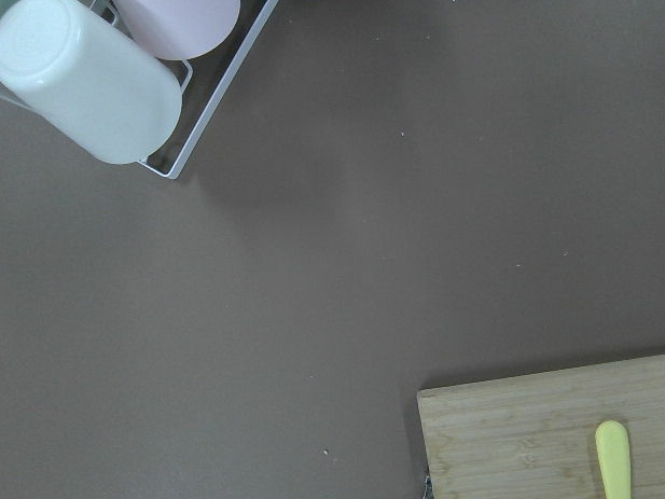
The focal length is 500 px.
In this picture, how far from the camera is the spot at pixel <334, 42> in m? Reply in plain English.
The estimated depth of the spot at pixel <334, 42> from the camera is 0.405 m.

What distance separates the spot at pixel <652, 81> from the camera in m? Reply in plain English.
The range from the camera to the spot at pixel <652, 81> is 0.375 m.

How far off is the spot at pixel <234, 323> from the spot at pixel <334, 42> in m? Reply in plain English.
The straight-line distance between the spot at pixel <334, 42> and the spot at pixel <234, 323> is 0.242 m.

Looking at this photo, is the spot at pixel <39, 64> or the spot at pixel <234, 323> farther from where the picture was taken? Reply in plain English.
When the spot at pixel <39, 64> and the spot at pixel <234, 323> are compared by camera distance, the farther is the spot at pixel <234, 323>.

